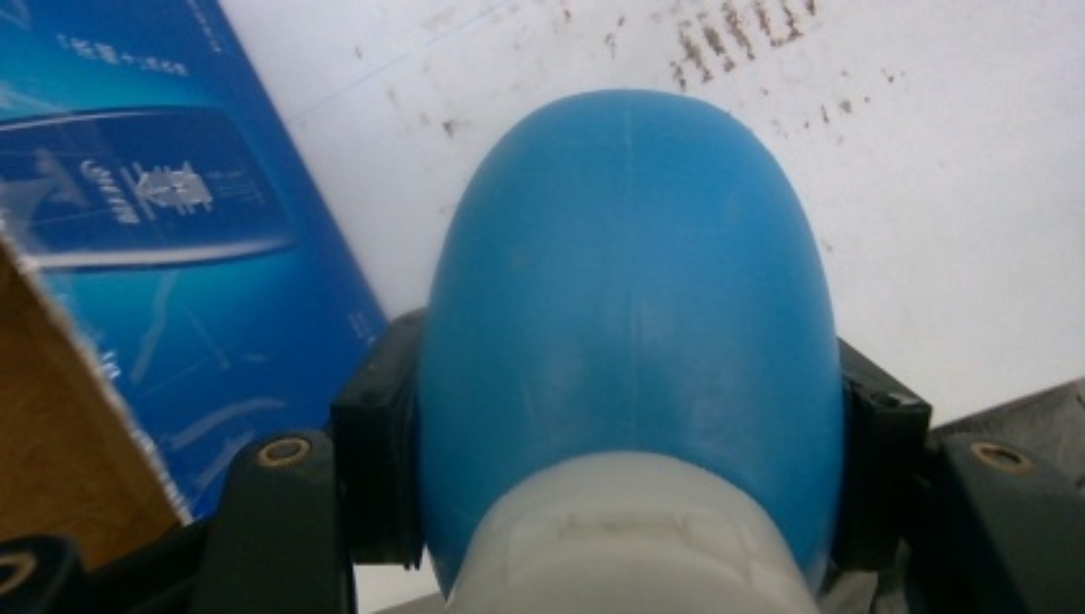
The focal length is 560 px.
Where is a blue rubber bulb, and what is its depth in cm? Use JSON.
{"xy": [630, 333], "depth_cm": 6.9}
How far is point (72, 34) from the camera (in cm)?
18.2
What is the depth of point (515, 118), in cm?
28.2
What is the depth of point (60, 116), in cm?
16.6
